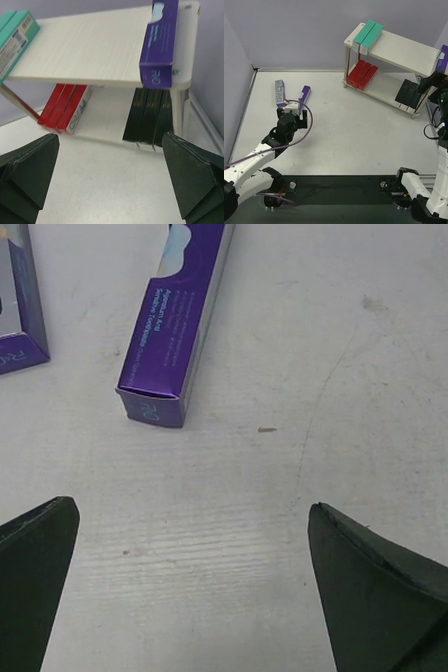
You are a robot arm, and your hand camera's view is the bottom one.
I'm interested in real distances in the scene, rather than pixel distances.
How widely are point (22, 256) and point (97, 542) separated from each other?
22.2 cm

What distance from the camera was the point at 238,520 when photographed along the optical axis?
28.4cm

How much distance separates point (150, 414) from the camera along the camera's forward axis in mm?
289

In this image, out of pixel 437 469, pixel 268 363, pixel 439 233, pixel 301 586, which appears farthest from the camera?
pixel 439 233

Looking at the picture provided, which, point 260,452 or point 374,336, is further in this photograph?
point 374,336

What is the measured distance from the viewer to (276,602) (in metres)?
0.27

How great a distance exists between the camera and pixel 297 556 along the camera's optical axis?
0.905ft

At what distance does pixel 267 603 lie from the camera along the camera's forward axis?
26.7 cm

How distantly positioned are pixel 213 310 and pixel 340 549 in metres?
0.26

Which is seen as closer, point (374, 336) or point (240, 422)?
point (240, 422)

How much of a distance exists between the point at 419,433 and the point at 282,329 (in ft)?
0.40

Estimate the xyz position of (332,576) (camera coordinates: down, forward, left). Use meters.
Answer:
(0.035, 0.122, -0.030)

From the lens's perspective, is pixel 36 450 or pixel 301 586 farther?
pixel 36 450

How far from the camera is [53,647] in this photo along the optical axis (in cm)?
25.9

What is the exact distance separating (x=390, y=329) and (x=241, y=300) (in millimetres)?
111

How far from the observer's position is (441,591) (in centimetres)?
7.7

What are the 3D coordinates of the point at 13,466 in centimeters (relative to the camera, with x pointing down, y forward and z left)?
(1.3, 29.8, 14.5)

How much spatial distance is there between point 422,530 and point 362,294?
7.05 inches

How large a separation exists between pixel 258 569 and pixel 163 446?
0.10 metres

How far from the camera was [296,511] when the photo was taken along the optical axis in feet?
0.94

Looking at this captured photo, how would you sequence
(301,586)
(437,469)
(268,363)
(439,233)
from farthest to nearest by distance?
(439,233) → (268,363) → (437,469) → (301,586)

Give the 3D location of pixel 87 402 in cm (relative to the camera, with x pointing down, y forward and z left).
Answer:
(-3.2, 31.3, 9.8)

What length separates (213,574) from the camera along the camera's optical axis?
273 mm
